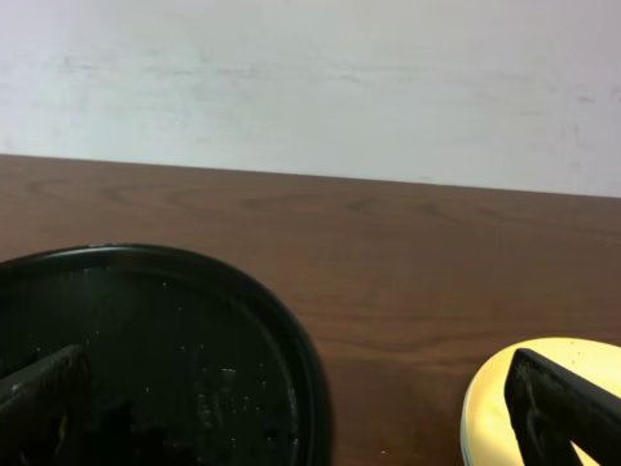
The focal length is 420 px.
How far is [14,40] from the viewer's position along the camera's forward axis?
0.526 meters

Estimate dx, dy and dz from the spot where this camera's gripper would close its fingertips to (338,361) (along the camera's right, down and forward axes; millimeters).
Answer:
(23, 56, 201)

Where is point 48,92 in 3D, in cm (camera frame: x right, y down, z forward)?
(-35.8, -19.2, 55.5)

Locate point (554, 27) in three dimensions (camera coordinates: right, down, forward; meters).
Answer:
(0.255, -0.215, 0.446)

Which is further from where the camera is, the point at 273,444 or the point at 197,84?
the point at 197,84

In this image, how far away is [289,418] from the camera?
0.821ft

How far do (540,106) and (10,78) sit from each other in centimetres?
67.6

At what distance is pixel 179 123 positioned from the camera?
55.3 cm

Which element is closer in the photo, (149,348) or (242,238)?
(149,348)

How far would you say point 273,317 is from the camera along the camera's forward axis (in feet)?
1.031

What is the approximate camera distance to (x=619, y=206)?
1.599ft

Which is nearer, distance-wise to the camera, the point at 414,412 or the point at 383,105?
the point at 414,412

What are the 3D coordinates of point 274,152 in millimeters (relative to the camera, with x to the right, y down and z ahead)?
(-47, -107, 555)

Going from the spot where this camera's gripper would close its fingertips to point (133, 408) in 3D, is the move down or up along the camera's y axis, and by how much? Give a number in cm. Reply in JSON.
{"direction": "down", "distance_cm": 7.4}

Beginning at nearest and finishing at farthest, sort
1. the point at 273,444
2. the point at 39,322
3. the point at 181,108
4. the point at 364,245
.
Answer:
the point at 273,444, the point at 39,322, the point at 364,245, the point at 181,108

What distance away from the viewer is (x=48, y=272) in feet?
1.182

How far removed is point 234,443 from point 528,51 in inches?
18.73

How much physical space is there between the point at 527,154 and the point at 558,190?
6.2 cm

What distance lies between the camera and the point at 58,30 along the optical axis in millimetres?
513

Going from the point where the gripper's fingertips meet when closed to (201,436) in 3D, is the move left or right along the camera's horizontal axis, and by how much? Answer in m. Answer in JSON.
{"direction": "left", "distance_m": 0.059}

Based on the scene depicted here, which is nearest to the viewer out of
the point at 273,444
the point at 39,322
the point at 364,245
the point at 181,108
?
the point at 273,444

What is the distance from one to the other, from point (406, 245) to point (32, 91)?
0.537 metres

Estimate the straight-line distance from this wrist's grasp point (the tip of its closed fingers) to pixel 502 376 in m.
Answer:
0.212

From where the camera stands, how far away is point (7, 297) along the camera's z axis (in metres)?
0.334

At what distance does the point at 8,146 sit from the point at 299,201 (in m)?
0.463

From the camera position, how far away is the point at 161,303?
0.331m

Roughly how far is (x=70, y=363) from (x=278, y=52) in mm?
475
